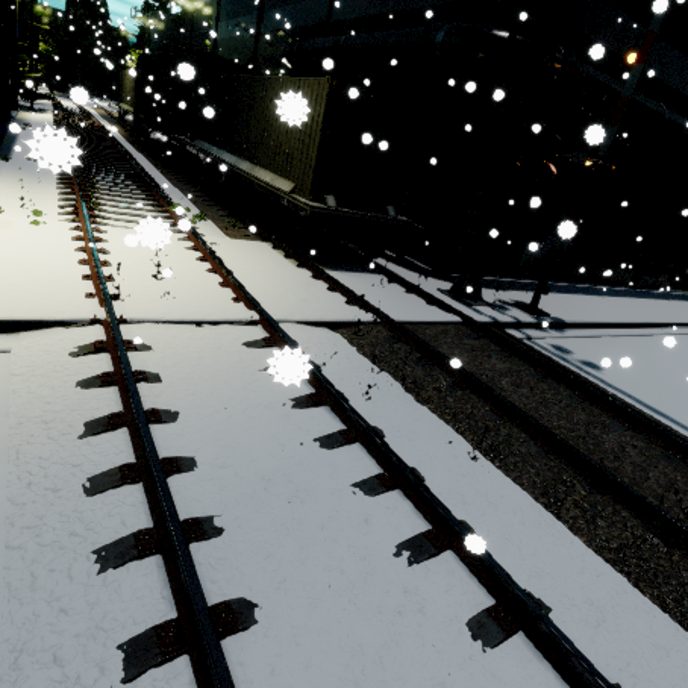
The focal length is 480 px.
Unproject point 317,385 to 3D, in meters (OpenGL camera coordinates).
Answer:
(-0.30, -0.51, -6.18)

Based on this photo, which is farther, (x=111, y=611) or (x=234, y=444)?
(x=234, y=444)

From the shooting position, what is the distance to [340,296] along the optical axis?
9.93m

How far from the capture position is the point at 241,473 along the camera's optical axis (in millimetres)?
4567

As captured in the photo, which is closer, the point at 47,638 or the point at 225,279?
the point at 47,638

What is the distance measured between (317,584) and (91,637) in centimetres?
138

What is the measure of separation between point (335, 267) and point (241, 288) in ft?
12.9

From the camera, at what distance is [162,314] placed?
23.8 feet

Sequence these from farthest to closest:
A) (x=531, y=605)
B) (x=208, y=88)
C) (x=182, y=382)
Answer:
(x=208, y=88), (x=182, y=382), (x=531, y=605)

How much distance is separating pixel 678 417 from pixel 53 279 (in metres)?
10.6

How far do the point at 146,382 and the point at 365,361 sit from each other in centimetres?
318

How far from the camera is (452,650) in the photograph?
3.32 metres

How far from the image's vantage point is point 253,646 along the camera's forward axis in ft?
10.3

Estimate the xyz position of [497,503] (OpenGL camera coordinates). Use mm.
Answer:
(1574, -1612, -4830)

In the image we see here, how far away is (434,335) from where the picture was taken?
9061 mm

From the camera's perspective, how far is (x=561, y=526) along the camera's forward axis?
15.8 feet

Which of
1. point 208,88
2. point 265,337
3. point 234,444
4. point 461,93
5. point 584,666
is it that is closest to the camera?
point 584,666

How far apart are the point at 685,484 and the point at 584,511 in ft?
6.61

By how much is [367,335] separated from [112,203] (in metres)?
9.16

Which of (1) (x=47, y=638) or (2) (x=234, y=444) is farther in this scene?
(2) (x=234, y=444)

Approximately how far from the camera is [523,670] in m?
3.25

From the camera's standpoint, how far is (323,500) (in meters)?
4.45

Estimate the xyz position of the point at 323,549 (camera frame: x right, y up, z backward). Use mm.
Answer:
(-136, -1606, -3934)
